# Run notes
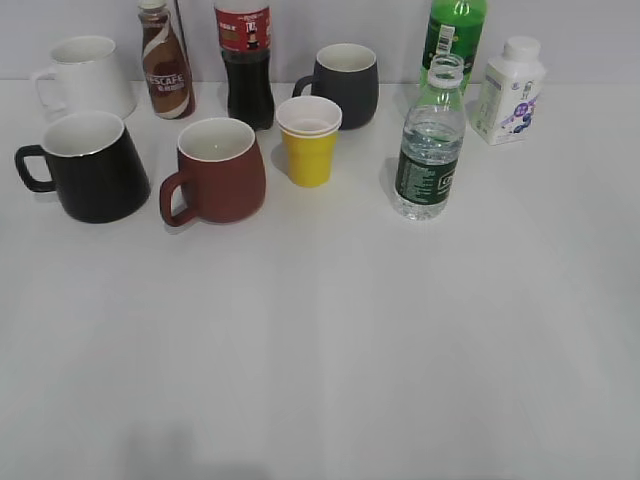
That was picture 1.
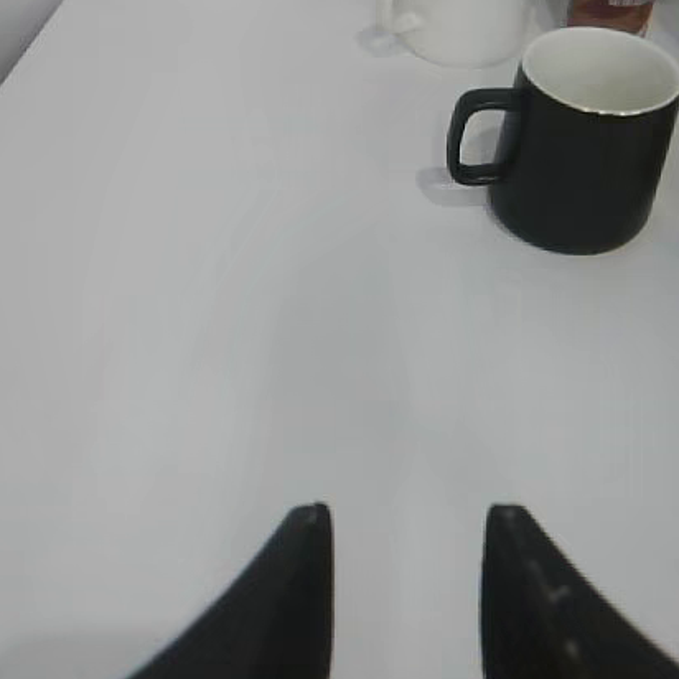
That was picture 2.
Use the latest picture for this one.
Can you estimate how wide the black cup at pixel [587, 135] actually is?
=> About 0.106 m
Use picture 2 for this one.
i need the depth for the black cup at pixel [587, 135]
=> About 0.372 m
